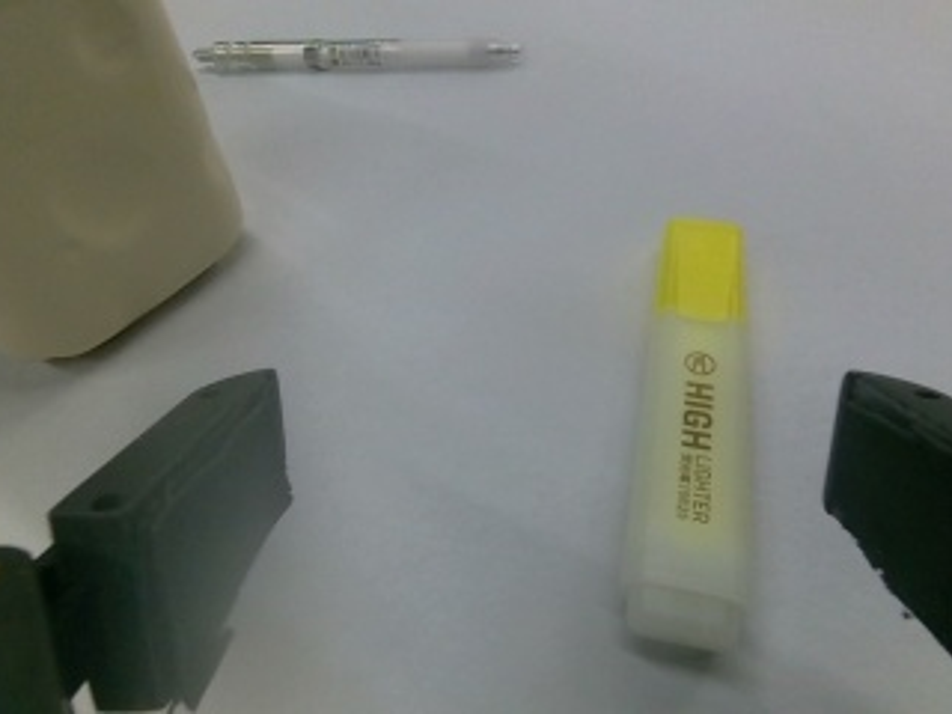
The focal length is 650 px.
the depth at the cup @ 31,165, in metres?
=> 0.143 m.
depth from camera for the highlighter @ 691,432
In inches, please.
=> 5.7 in.
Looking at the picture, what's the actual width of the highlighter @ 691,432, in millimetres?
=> 24 mm.
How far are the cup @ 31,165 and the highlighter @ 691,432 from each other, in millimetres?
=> 159 mm.
